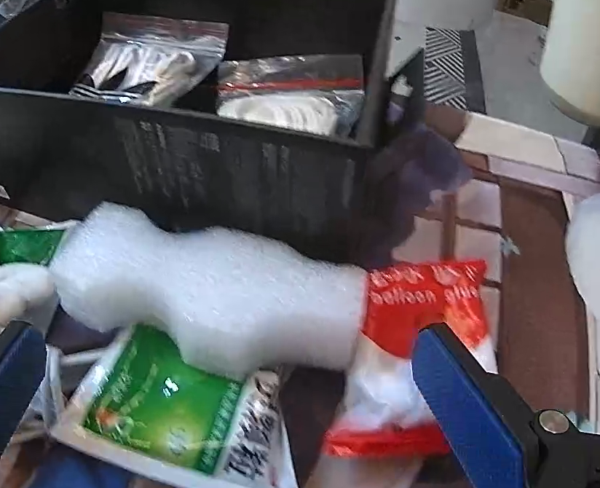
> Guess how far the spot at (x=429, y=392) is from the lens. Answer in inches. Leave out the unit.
4.1
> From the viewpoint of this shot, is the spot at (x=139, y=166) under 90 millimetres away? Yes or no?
no
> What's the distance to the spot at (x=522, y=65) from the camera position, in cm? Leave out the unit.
29.0
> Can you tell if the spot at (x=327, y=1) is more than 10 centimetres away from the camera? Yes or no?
yes
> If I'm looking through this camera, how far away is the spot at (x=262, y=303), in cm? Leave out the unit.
11.9
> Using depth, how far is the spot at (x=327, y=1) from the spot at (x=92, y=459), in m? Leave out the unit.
0.211
